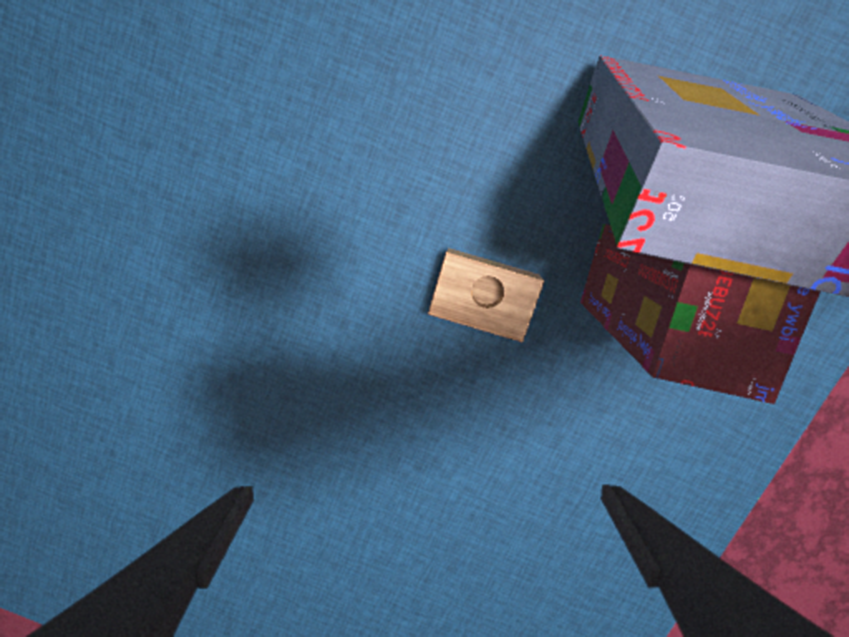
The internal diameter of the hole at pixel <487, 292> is 22 millimetres.
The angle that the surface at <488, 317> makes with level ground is 1°.
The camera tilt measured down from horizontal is 75°.
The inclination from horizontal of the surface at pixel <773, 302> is 0°.
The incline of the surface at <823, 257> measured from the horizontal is 21°.
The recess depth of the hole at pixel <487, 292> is 13 millimetres.
